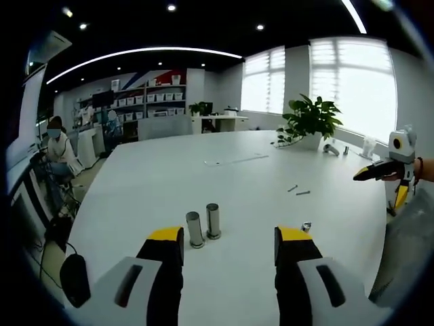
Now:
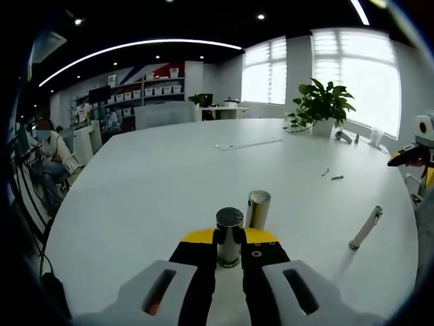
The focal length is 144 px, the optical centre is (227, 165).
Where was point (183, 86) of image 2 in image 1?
[184, 93]
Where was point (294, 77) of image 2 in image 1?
[292, 86]
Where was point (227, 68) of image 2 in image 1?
[228, 77]
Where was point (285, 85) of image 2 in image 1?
[283, 95]
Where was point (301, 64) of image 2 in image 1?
[299, 74]
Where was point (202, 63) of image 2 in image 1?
[203, 71]
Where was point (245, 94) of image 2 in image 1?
[244, 102]
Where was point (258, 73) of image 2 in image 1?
[258, 82]
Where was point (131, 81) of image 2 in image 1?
[134, 86]
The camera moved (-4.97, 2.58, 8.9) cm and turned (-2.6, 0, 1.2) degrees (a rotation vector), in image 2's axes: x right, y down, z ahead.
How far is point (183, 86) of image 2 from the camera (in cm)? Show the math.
Match in image 1: (184, 93)
Lens distortion: too large to triangulate
Estimated depth ~ 430.9 cm
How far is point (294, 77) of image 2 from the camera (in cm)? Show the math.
Match in image 1: (292, 86)
Lens distortion: too large to triangulate
Estimated depth ~ 226.1 cm
